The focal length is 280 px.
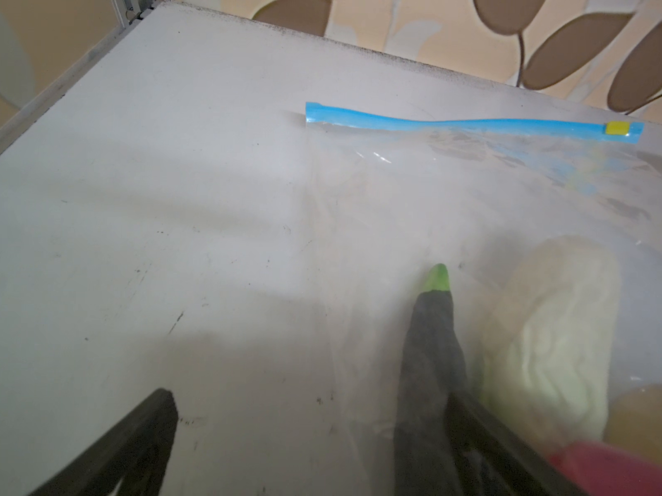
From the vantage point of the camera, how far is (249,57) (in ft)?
0.92

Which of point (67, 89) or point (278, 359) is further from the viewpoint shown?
point (67, 89)

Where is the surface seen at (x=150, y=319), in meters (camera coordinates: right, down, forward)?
(-0.093, 0.034, 0.136)

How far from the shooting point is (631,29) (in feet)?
1.14

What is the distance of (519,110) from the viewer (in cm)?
33.3

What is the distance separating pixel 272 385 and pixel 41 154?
207 mm

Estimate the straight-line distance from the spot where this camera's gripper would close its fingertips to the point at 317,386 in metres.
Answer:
0.05

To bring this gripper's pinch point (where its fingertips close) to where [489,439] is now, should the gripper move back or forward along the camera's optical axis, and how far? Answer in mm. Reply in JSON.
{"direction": "back", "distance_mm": 18}

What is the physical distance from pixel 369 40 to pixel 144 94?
0.28 meters

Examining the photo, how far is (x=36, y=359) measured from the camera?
0.12 m

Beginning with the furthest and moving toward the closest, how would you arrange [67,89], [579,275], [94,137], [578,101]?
[578,101] > [67,89] > [94,137] > [579,275]

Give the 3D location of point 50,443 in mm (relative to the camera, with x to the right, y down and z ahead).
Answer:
(-115, 75, 105)

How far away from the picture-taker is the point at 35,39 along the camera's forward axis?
0.781 feet

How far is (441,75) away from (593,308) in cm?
30.4

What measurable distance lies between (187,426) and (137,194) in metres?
0.13

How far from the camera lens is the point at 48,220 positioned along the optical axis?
0.15 meters

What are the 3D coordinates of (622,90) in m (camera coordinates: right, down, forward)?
(0.388, -0.198, 0.398)

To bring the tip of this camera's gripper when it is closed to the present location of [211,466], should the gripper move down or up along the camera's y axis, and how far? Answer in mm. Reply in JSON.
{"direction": "down", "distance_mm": 36}

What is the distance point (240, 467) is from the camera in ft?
0.38

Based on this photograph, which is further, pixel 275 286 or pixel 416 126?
pixel 416 126

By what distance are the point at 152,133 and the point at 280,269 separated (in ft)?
0.47

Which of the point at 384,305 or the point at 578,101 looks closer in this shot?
the point at 384,305

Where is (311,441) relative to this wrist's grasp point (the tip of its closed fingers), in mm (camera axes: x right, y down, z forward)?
(-2, 32, 33)

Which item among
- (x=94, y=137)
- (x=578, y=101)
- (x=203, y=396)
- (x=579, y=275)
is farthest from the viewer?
(x=578, y=101)

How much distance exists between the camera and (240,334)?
0.466ft

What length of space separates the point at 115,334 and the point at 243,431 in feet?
0.25

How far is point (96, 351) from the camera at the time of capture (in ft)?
0.41
